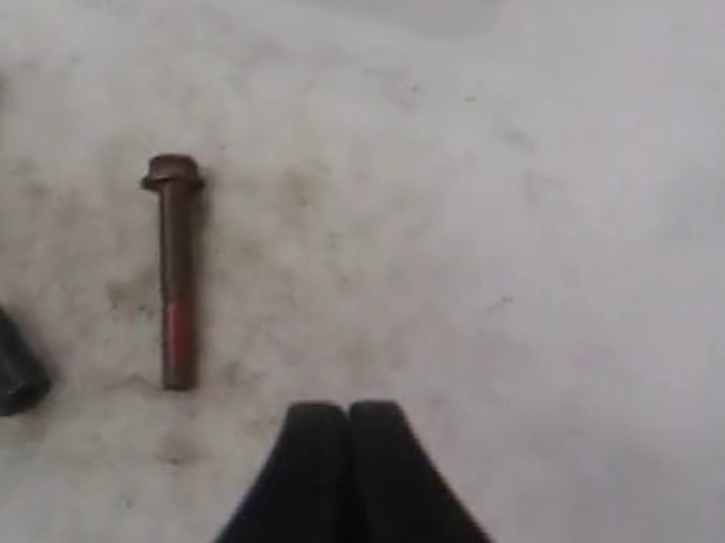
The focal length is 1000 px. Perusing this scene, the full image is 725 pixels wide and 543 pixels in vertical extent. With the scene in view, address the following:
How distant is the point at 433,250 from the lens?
1.018 ft

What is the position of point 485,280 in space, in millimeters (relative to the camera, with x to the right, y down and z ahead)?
(37, 3, 305)

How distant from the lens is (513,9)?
33.0 cm

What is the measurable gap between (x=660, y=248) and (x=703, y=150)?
34 millimetres

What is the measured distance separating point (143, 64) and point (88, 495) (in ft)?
0.472

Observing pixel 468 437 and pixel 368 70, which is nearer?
pixel 468 437

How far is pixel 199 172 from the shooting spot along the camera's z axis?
12.96 inches

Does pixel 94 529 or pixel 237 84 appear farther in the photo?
pixel 237 84

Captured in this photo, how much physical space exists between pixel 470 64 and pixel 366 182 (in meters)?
0.053

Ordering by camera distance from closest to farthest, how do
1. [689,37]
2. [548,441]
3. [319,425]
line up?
[319,425]
[548,441]
[689,37]

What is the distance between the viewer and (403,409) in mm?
298

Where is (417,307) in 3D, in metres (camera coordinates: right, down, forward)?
(0.017, 0.011, 0.306)

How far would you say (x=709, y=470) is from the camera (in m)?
0.281

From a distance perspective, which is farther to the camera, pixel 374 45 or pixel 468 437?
pixel 374 45

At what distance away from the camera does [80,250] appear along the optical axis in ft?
1.075

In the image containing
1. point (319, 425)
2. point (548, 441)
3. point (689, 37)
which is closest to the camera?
point (319, 425)

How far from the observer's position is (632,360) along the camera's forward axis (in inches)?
11.50

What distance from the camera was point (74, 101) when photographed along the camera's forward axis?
0.343 m

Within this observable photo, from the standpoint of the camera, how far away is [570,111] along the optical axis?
0.316 m

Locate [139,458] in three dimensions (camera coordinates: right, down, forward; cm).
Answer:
(-6.7, 5.6, 30.6)

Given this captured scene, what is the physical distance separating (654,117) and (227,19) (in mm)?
147

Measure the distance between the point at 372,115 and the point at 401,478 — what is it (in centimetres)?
23.9
